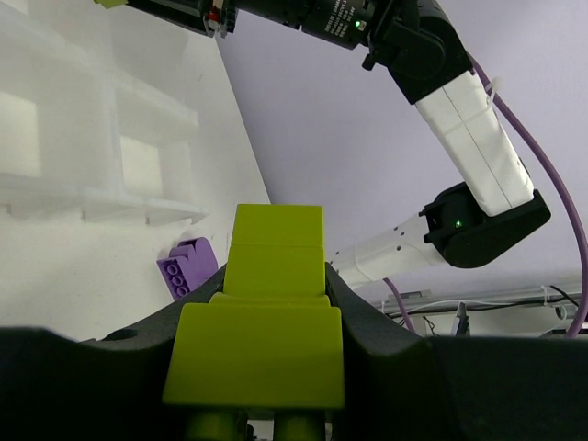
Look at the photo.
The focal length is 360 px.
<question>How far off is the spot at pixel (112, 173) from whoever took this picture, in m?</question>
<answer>0.302 meters</answer>
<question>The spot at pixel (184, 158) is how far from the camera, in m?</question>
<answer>0.475 meters</answer>
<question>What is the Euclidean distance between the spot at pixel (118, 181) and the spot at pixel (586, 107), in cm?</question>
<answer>76.7 centimeters</answer>
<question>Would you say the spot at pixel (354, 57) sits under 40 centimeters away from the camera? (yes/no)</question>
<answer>no</answer>
